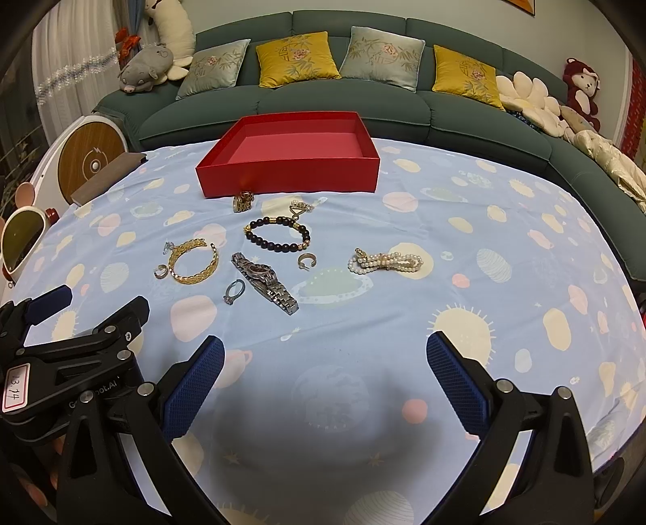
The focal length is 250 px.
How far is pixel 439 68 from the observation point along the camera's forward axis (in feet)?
3.084

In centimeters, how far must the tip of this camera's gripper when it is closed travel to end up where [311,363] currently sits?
5.7

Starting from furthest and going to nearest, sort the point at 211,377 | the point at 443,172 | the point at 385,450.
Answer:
the point at 443,172
the point at 385,450
the point at 211,377

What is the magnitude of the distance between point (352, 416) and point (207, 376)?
105mm

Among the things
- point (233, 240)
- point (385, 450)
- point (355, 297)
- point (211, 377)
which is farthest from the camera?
point (233, 240)

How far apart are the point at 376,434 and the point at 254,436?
0.271ft

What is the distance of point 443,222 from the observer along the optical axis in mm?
276

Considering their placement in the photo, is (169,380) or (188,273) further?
(188,273)

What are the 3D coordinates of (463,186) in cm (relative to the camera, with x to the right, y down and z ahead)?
(22.3, -12.0, 33.8)

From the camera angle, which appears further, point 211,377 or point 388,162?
point 388,162

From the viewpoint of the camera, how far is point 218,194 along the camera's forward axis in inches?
12.36

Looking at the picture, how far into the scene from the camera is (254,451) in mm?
126

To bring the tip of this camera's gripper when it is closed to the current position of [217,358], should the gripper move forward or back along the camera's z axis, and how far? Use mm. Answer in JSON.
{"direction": "back", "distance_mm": 29}

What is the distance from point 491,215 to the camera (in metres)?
0.290

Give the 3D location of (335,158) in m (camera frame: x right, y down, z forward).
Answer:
(0.014, -0.123, 0.278)

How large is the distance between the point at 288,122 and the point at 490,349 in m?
0.505

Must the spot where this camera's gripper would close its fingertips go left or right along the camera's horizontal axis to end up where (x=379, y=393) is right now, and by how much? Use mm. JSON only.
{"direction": "right", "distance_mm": 39}

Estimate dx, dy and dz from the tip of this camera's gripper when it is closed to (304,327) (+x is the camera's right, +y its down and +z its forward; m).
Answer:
(-0.016, 0.015, 0.062)

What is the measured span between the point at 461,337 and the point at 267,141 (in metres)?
0.462

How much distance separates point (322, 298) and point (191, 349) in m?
0.120

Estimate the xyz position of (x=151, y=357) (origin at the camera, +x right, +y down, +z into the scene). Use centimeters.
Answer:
(-14.9, 8.3, 16.6)

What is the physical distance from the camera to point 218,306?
20.3 centimetres

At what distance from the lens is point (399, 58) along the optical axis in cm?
91.1

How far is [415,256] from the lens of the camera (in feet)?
0.782

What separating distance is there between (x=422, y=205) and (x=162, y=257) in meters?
0.326

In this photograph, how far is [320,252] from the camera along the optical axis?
0.245 m

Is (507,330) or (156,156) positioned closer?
(507,330)
